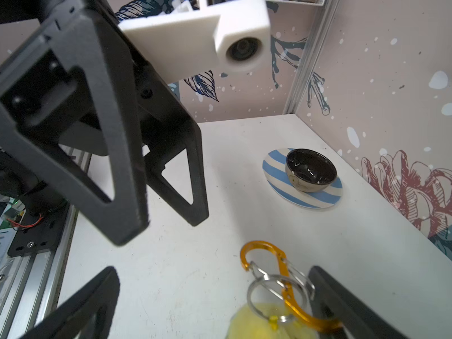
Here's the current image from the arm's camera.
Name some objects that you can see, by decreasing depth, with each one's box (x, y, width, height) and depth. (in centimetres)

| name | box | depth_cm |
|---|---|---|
| blue striped plate | [262, 148, 81, 61] | 52.2 |
| dark ceramic bowl | [285, 149, 52, 43] | 47.4 |

